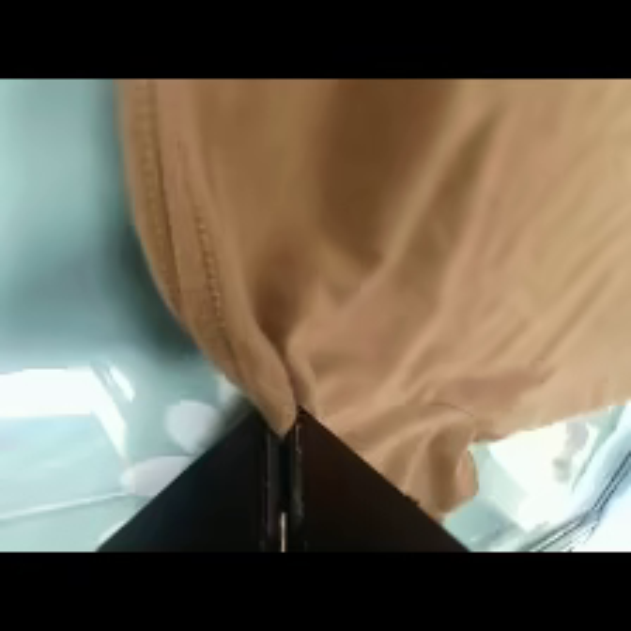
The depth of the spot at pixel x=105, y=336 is 14.7 centimetres.
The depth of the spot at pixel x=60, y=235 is 12.8 centimetres.
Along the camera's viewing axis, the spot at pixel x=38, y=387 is 14.4 centimetres out.
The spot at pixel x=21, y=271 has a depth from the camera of 12.7 centimetres.
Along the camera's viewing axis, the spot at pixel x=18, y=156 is 11.6 centimetres out.
